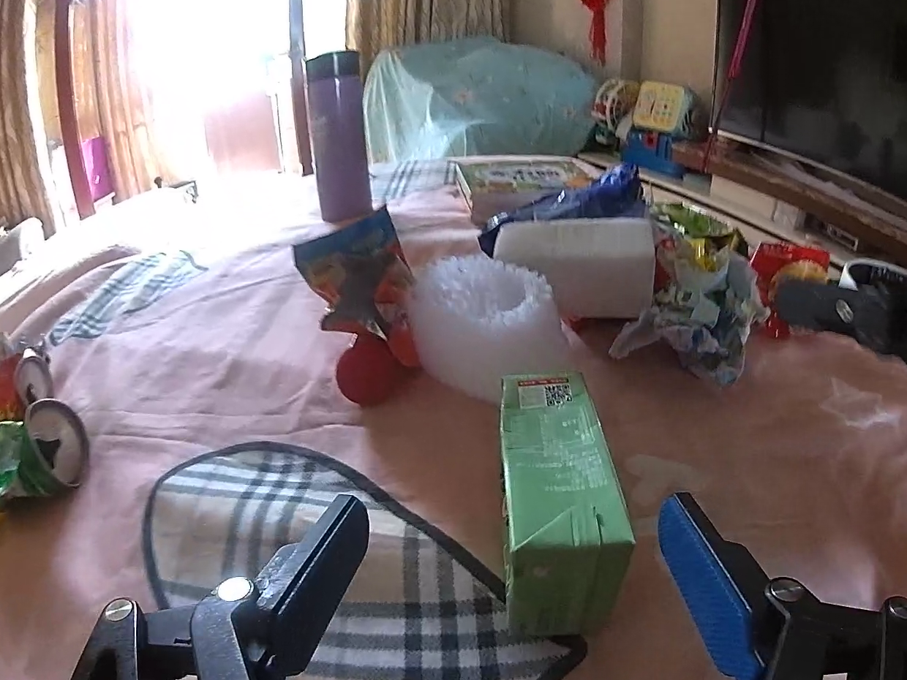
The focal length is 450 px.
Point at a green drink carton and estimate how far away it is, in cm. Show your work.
Position in the image: (565, 507)
Edge pixels: (503, 505), (626, 501)
Size in the image = √((626 − 503)² + (505 − 501)²) = 123 px
Physical size ≈ 3.3 cm
Depth = focal length × physical size ÷ size in the image = 450 × 3.3 ÷ 123 = 12.1 cm
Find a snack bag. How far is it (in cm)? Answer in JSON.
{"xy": [360, 273], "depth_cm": 20.4}
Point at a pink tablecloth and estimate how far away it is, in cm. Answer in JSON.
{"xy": [788, 426], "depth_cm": 21.0}
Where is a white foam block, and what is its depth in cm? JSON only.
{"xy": [590, 258], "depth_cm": 20.8}
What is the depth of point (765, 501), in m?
0.173
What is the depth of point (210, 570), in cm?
14.1
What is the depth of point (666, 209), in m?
0.409
